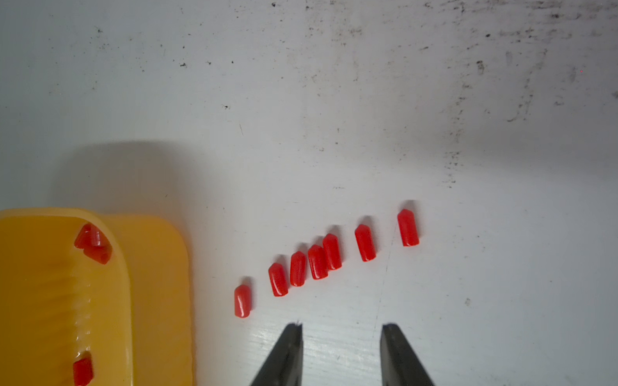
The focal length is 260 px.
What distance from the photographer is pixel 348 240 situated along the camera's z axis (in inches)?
7.84

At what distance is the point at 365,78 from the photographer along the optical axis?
0.19 meters

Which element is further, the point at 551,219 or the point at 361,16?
the point at 361,16

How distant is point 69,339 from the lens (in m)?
0.29

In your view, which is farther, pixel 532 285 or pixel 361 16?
pixel 361 16

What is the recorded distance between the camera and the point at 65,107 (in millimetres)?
293

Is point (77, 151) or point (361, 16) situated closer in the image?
point (361, 16)

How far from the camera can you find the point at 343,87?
198mm

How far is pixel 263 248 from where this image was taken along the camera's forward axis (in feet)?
0.73

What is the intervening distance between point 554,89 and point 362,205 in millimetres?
144

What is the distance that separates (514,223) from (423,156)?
7.2 centimetres

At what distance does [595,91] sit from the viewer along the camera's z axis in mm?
146

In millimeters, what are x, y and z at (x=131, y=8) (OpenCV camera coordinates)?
(-165, -162, 263)

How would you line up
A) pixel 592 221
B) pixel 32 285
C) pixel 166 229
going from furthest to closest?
pixel 32 285 → pixel 166 229 → pixel 592 221

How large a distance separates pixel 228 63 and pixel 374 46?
0.12 m

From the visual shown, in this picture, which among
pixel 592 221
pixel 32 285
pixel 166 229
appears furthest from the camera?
pixel 32 285

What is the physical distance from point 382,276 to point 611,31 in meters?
0.21

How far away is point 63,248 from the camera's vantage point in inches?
11.04

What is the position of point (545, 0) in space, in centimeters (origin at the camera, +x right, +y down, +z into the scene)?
(15.4, -11.6, 15.4)

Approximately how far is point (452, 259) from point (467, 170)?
0.06 m

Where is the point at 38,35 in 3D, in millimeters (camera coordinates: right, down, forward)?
(-280, -154, 303)

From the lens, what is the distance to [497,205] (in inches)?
6.53

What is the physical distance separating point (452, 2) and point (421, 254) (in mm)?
166
